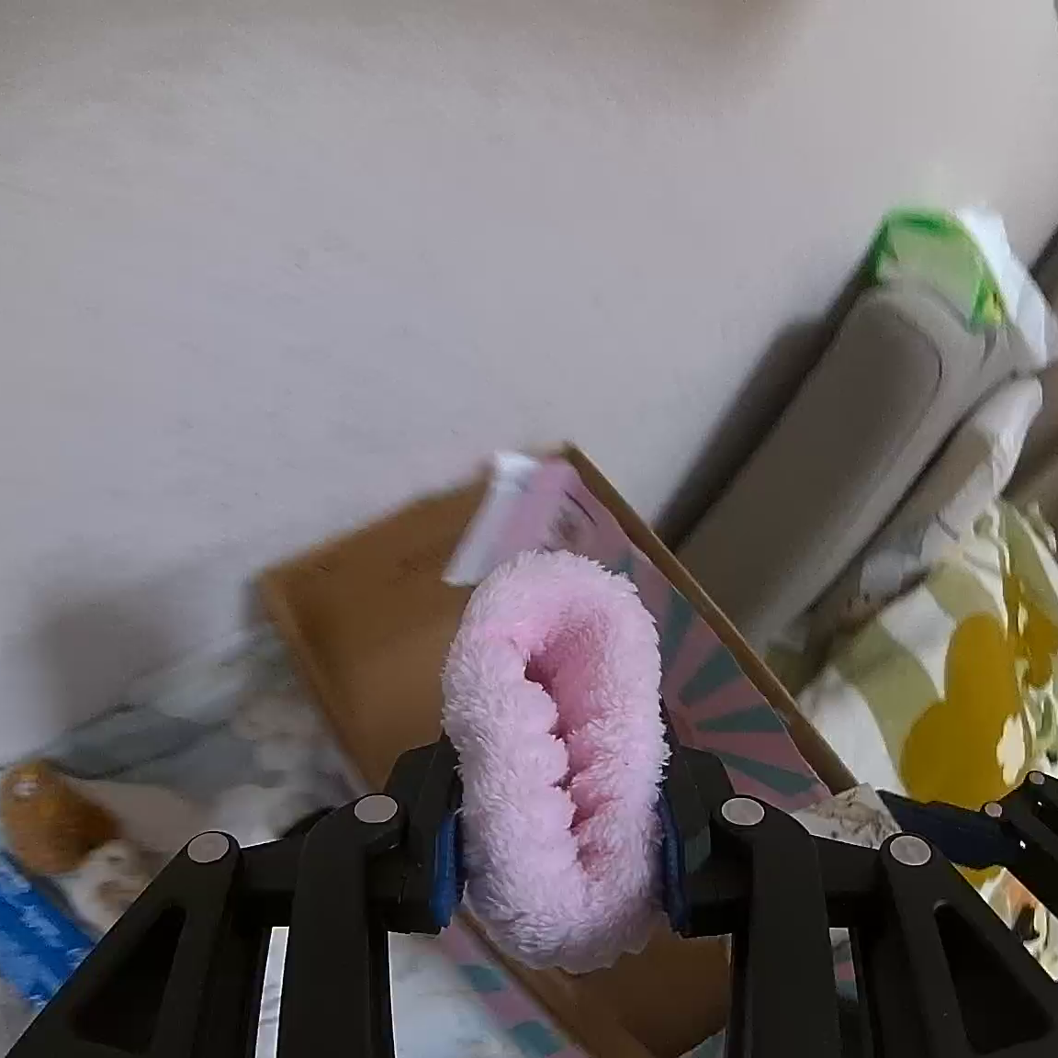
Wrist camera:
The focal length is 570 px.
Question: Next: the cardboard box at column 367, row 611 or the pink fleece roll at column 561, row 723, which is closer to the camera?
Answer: The pink fleece roll is closest.

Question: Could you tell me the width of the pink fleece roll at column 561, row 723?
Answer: Just about 1.4 inches.

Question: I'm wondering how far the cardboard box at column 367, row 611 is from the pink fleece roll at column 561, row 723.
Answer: approx 8.4 inches

